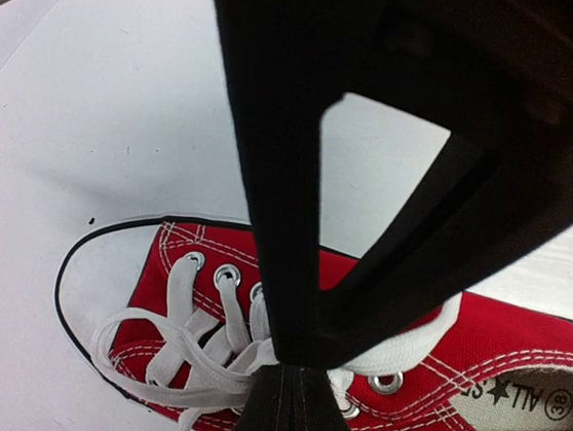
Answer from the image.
How far must the jaws travel forward to reach the level of the shoe? Answer: Approx. 1.7 centimetres.
Left or right: which way must the jaws travel to line up with the shoe? Answer: Left.
